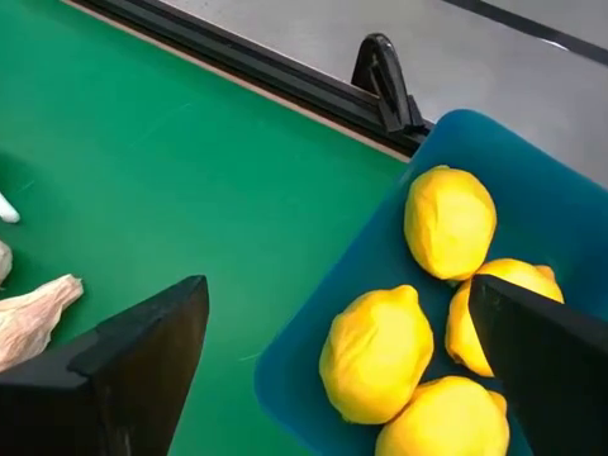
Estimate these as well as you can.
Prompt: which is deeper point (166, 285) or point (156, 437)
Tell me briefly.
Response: Of point (166, 285) and point (156, 437), the more remote from the camera is point (166, 285).

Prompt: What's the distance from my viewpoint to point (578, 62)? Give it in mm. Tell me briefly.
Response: The camera sees point (578, 62) at a depth of 1437 millimetres.

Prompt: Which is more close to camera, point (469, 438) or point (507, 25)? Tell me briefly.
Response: In the depth comparison of point (469, 438) and point (507, 25), the closer one is point (469, 438).

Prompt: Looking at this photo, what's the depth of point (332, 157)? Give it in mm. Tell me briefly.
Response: From where the picture was taken, point (332, 157) is about 287 millimetres away.

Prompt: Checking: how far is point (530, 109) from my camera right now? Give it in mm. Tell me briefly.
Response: From the lens, point (530, 109) is about 1354 millimetres away.

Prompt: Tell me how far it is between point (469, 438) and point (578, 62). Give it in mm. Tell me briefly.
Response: Straight-line distance, point (469, 438) to point (578, 62): 1669 millimetres.

